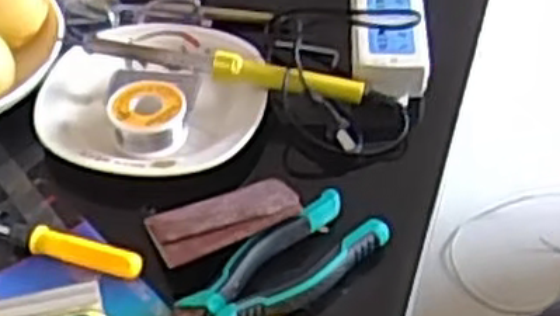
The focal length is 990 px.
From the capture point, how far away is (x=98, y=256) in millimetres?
607

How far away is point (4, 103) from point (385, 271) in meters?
0.284

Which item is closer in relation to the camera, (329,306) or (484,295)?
(329,306)

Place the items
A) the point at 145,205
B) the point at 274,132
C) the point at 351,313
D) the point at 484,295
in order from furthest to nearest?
the point at 484,295 → the point at 274,132 → the point at 145,205 → the point at 351,313

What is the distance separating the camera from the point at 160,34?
0.752 meters

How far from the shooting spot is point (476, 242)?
1.164 m

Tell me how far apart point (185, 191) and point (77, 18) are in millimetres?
207

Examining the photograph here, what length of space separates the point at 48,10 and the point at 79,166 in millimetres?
147

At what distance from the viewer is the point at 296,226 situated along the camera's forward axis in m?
0.620

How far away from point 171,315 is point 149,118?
0.149m

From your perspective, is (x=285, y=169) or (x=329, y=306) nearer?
(x=329, y=306)

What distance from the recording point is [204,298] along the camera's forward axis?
57.9cm

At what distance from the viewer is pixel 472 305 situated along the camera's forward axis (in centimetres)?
109.5

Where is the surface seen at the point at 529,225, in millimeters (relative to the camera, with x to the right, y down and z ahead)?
(298, 80, 1180)

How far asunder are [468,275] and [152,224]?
0.591 m

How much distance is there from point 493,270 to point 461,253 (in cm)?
4.2

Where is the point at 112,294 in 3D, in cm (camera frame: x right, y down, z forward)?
(-10.0, 8.2, 59.1)

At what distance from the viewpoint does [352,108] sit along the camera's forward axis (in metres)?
0.704

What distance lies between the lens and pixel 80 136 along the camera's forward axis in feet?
2.235

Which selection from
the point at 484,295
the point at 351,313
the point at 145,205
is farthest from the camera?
the point at 484,295

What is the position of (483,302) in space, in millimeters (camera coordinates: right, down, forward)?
(227, 161, 1100)

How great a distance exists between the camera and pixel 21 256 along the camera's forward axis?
24.70 inches
